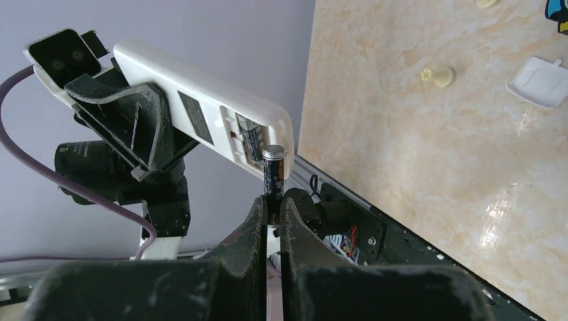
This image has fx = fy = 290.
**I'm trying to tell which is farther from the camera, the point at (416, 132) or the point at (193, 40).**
the point at (193, 40)

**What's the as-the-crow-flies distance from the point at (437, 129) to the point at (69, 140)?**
roughly 696 millimetres

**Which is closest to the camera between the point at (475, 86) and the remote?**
the remote

